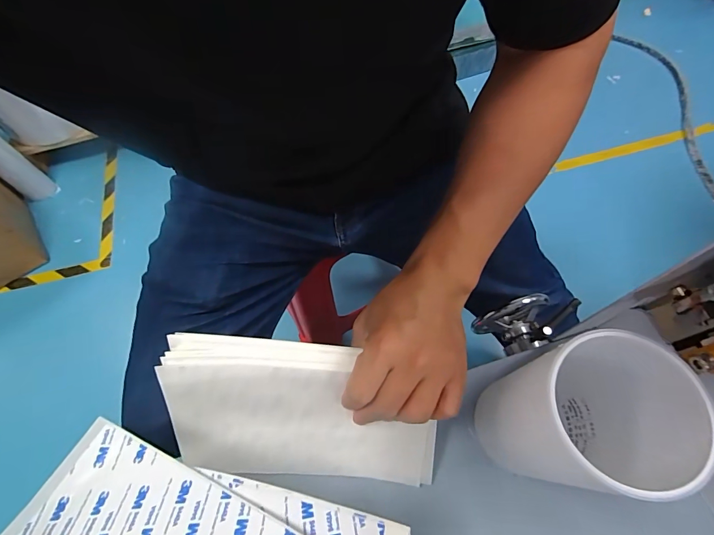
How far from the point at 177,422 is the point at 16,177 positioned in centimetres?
131.0

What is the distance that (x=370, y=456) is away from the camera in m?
0.327

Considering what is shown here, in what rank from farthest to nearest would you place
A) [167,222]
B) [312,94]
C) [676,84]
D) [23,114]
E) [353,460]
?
[676,84] → [23,114] → [167,222] → [312,94] → [353,460]

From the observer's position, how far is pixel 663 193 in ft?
4.137

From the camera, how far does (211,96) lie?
14.78 inches

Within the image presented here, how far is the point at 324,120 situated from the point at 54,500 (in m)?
0.385

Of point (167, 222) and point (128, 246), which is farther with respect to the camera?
point (128, 246)

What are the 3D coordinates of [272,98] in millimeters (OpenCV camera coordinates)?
(-90, -180, 396)

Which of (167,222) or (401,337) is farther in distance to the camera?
(167,222)

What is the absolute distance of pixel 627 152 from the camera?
1.393 metres

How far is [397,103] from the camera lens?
1.255 ft

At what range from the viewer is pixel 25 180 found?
3.917ft

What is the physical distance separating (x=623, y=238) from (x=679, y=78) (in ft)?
1.875

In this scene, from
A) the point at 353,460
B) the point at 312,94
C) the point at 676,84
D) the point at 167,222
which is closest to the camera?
the point at 353,460

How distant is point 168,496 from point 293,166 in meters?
0.324

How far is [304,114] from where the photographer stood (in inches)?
15.96

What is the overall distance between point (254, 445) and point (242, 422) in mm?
28

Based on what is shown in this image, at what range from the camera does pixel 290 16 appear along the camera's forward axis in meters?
0.368

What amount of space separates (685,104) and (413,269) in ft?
4.977

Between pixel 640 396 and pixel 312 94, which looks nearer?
pixel 640 396

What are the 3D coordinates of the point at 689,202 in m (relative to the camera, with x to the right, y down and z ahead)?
(1.049, -0.206, 1.172)

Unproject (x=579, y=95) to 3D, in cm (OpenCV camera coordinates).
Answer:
(17.4, -13.4, 29.1)

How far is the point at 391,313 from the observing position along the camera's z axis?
271 millimetres
